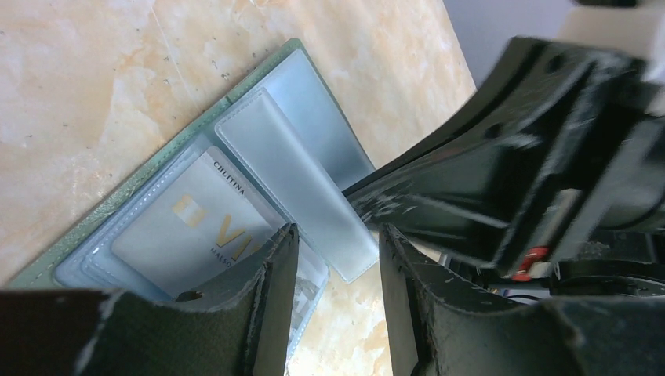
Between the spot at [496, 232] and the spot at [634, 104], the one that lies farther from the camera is the spot at [496, 232].
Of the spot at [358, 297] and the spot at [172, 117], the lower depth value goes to the spot at [172, 117].
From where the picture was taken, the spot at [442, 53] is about 39.0 cm away.
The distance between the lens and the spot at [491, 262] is 16.1 cm.
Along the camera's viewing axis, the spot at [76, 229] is 10.8 cm out.
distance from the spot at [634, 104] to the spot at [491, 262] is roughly 8.4 cm
